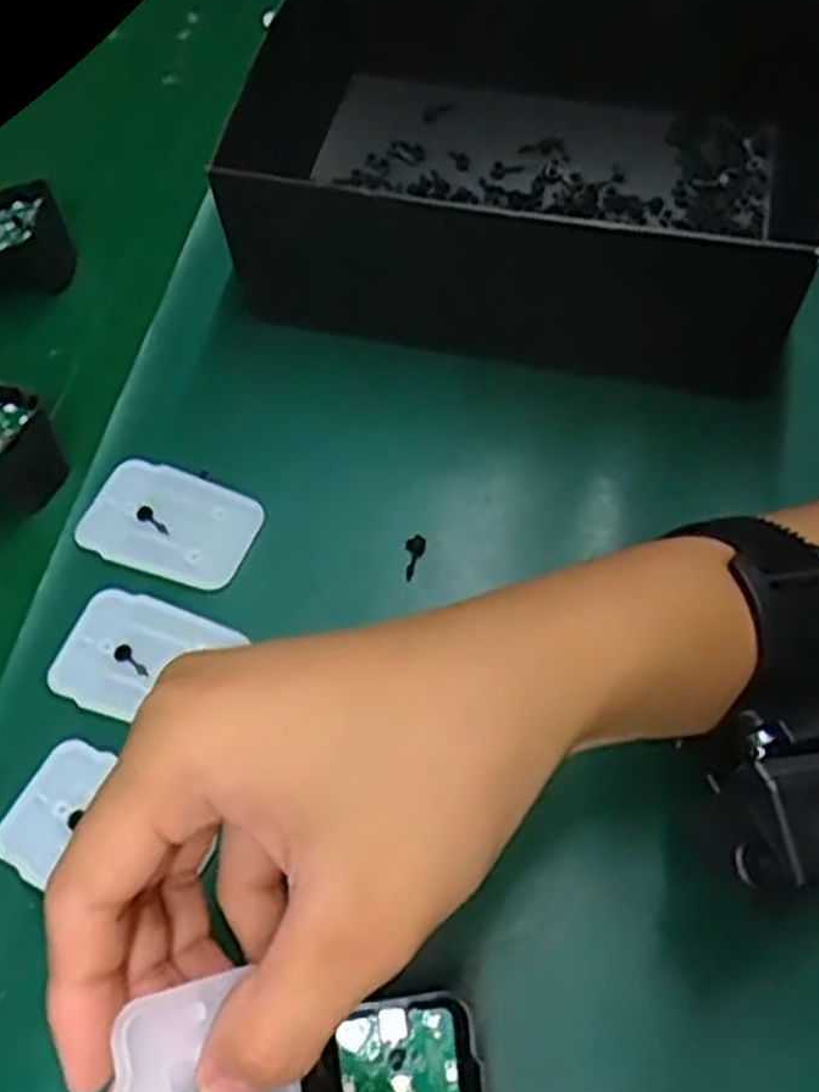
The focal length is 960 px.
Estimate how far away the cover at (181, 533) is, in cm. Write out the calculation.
Opposite edges: (93, 500), (247, 554)
Physical size ≈ 6.5 cm
Size in pixels = √((247 − 93)² + (554 − 500)²) = 163 px
Distance = focal length × physical size / size in pixels = 960 × 6.5 / 163 = 38.3 cm
